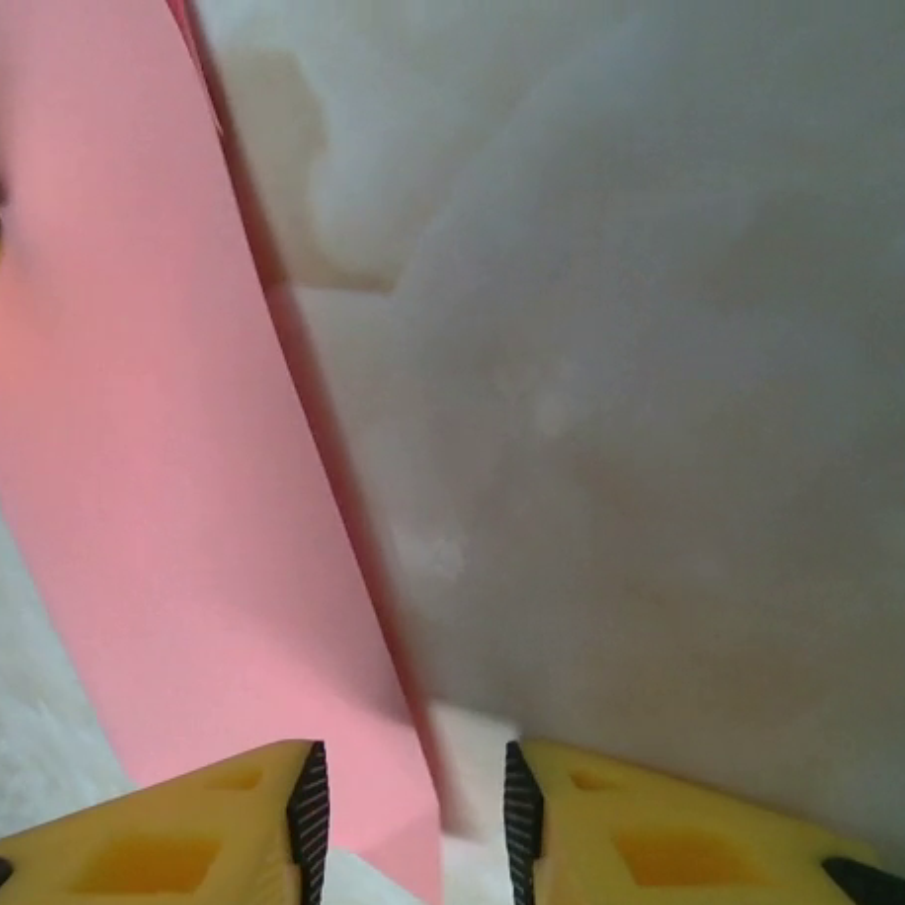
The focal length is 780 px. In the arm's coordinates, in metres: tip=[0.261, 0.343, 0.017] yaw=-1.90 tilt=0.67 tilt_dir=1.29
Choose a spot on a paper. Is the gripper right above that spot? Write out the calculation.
Paper: pixel (159, 514)
Going straight down, the gripper lands at: (456, 738)
Gap right in the picture ≈ -0.057 m
Gap up in the picture ≈ 0.013 m
Picture right, in the arm's axes = (cos(yaw), sin(yaw)) = (cos(-1.90), sin(-1.90)) = (-0.323, -0.946)
Picture up, in the arm's axes = (-sin(yaw), cos(yaw)) = (0.946, -0.323)
Move = gap right × picture right + gap up × picture up = -0.057 × (-0.323, -0.946) + 0.013 × (0.946, -0.323) = (0.031, 0.050) m
New position = tip + move = (0.261, 0.343) + (0.031, 0.050) = (0.292, 0.393) m
Distance to move = √(0.031² + 0.050²) = 0.059 m
Lined up (within 0.02 m)? 0.059 ≥ 0.02, so no
